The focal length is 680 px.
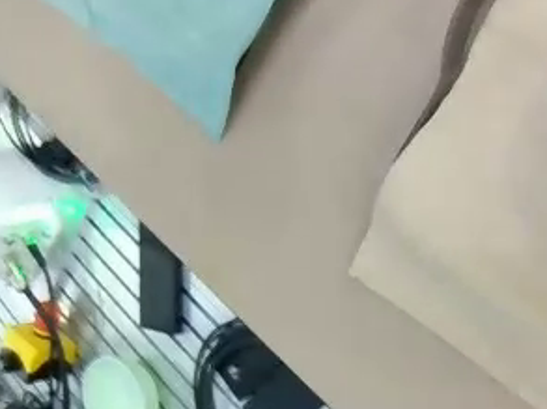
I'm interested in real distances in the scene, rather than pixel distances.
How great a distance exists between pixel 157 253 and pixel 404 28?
43.0 centimetres

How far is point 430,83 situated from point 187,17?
8.39 inches

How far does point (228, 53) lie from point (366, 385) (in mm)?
269

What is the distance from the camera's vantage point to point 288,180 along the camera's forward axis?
1.664 ft

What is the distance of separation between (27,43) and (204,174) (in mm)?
286

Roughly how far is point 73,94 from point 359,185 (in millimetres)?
320

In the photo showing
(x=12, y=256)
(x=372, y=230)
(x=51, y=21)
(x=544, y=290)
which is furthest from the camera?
(x=12, y=256)

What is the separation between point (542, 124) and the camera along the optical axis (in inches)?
15.28

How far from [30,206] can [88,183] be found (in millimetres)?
85

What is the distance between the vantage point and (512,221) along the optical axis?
0.397 m

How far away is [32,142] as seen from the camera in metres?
0.857

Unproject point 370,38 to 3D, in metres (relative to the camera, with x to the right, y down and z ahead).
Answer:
(0.068, -0.116, 0.462)

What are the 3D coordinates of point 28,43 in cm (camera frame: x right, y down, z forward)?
(-25.8, -17.7, 68.4)

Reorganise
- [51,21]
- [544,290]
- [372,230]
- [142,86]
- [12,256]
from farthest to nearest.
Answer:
[12,256] > [51,21] > [142,86] > [372,230] > [544,290]

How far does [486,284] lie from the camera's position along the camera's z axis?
408 millimetres

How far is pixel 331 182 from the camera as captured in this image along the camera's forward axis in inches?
19.16

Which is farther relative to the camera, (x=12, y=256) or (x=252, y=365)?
(x=12, y=256)

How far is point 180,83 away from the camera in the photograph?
0.556m

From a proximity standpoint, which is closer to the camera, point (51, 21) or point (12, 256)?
point (51, 21)

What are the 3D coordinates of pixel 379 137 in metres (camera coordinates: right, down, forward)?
(0.073, -0.047, 0.464)

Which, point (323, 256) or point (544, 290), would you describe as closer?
point (544, 290)

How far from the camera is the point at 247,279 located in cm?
53.5

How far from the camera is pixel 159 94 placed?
578 mm
